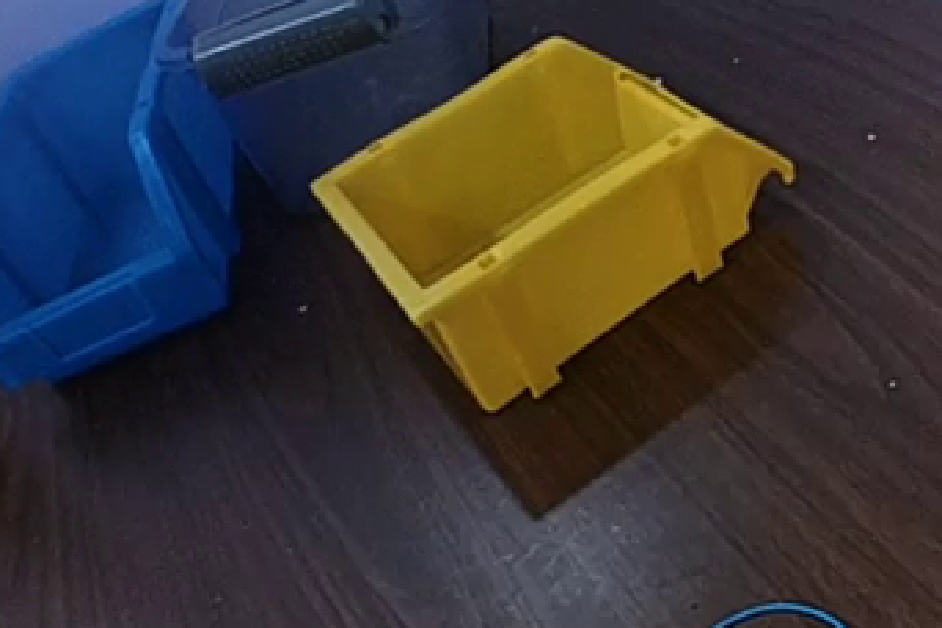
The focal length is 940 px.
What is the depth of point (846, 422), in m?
0.343
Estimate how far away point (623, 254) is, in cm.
38.1
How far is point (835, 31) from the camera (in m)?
0.537
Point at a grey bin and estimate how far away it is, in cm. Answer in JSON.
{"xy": [337, 9], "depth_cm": 41.5}
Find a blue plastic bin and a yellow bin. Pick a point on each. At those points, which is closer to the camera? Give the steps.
Blue plastic bin: pixel (86, 229), depth ≈ 58.9 cm
Yellow bin: pixel (502, 279), depth ≈ 34.6 cm
Comparison: 34.6 < 58.9
Closer: yellow bin
